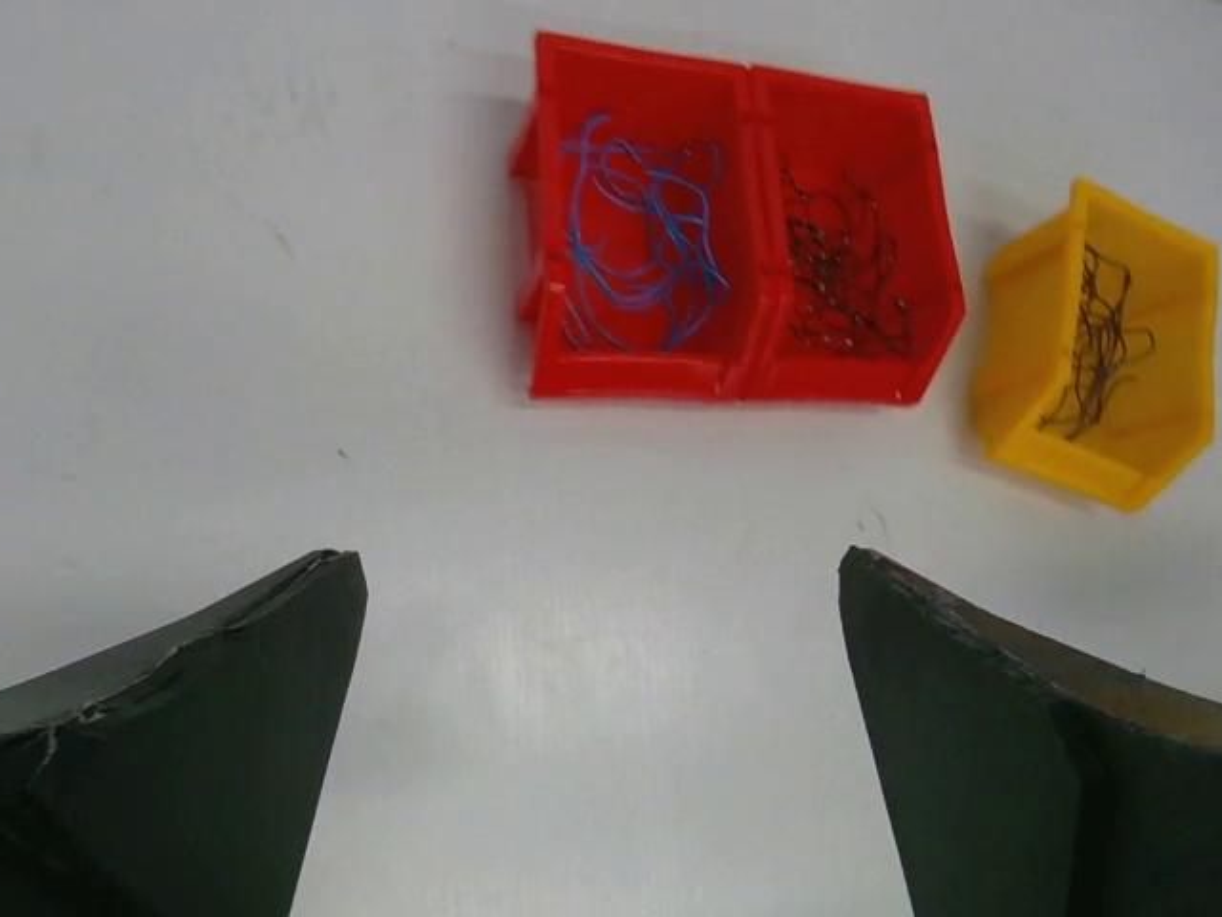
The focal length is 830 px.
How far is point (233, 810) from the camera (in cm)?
10.0
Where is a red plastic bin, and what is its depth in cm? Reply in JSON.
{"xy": [818, 128], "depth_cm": 50.0}
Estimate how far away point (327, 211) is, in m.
0.450
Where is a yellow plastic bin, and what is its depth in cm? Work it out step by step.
Location: (1093, 383)
Edges: (1081, 491), (1120, 199)
Size in the image = sqrt((1120 - 1081)^2 + (491 - 199)^2) = 295 px
Actual size ≈ 18.6 cm
Depth = focal length * actual size / size in the image = 830 * 18.6 / 295 = 52.3 cm
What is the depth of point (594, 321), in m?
0.474
